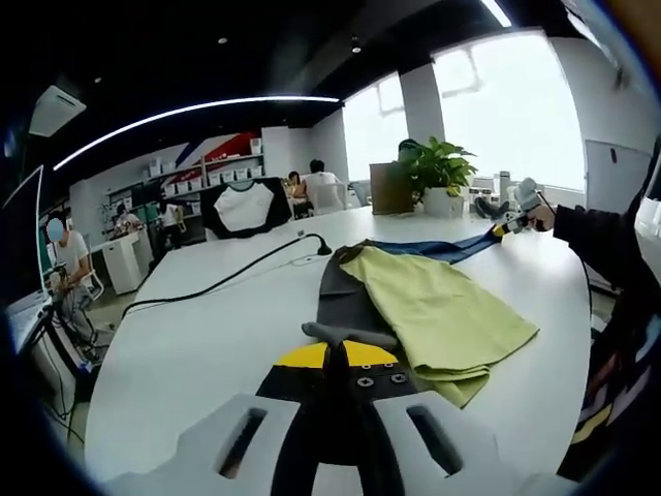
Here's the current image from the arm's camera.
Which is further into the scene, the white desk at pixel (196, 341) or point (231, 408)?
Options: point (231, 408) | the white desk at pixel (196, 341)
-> the white desk at pixel (196, 341)
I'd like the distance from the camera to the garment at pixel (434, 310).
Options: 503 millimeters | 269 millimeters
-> 269 millimeters
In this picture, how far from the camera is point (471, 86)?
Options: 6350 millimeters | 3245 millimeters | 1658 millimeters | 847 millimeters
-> 1658 millimeters
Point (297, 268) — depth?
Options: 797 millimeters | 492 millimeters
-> 492 millimeters
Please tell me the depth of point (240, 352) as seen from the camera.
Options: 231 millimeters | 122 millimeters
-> 231 millimeters
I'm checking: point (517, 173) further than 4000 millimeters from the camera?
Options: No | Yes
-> No
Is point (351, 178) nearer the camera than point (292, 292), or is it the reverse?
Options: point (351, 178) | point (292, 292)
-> point (292, 292)
